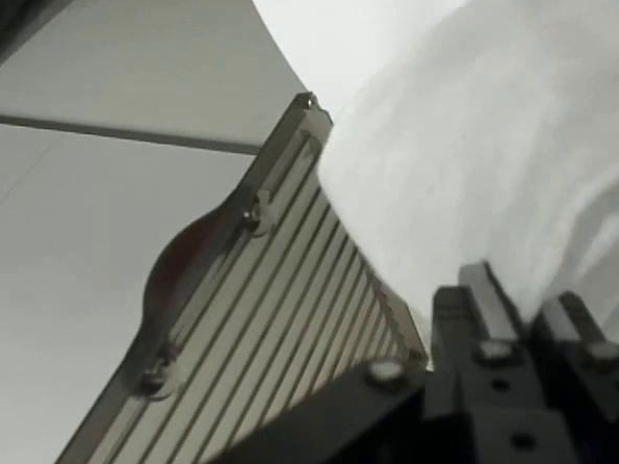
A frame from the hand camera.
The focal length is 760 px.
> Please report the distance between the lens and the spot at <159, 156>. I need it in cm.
Close to 116.8 cm.
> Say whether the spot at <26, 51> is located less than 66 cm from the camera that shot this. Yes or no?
No
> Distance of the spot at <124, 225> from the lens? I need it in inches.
Somewhere near 42.6 in.
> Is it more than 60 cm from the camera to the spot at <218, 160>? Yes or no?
Yes
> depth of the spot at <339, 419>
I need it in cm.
About 10.8 cm.
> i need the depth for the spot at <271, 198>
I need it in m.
Maybe 0.323 m.
